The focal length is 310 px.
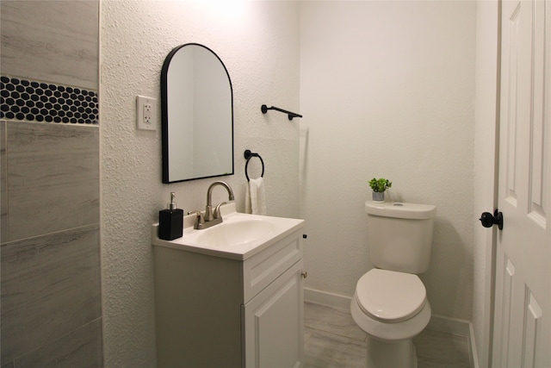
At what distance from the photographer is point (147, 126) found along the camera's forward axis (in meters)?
1.14

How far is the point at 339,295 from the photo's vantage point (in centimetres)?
229

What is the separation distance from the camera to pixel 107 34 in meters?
1.00

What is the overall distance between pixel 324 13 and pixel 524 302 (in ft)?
6.88

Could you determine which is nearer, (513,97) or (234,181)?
(513,97)

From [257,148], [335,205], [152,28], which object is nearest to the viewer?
[152,28]

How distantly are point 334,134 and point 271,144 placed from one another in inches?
20.6

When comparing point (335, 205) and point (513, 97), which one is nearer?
point (513, 97)

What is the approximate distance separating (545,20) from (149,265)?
1.35m

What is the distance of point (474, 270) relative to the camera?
1.84 m

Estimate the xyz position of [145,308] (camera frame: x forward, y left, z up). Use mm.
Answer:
(1180, 490, -468)

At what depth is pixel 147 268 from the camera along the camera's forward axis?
118 centimetres

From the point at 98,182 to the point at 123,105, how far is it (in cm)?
28

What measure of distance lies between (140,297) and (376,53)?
197 centimetres

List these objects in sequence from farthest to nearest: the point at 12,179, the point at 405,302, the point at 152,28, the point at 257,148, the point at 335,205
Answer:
the point at 335,205
the point at 257,148
the point at 405,302
the point at 152,28
the point at 12,179

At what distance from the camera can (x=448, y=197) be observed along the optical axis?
6.36 ft

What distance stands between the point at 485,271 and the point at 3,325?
165 centimetres

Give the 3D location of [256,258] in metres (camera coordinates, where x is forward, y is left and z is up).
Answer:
(1.10, 0.07, -0.26)

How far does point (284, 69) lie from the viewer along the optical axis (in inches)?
83.7

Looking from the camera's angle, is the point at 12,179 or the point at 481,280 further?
the point at 481,280

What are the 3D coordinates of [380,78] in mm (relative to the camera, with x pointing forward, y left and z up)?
(2076, -701, 698)

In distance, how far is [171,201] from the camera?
47.6 inches

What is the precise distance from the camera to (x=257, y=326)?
112cm
